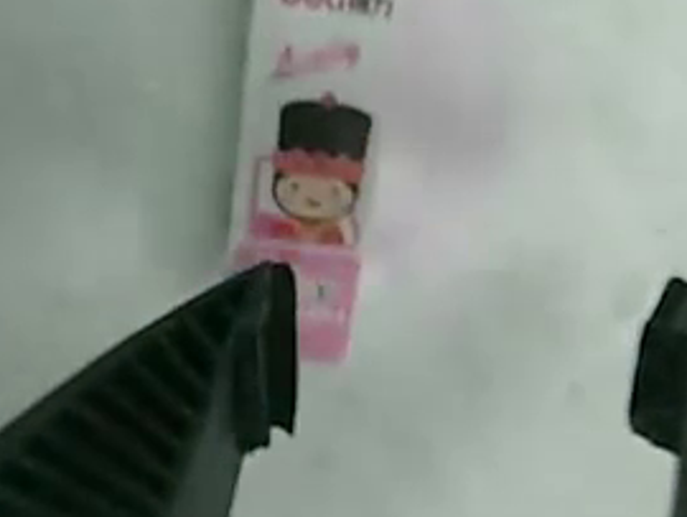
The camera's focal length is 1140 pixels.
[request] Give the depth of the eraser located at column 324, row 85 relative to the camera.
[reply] Roughly 141 millimeters.
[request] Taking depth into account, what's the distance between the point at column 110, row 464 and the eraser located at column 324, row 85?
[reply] Roughly 57 millimeters.
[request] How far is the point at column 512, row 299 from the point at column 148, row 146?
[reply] Roughly 57 millimeters.
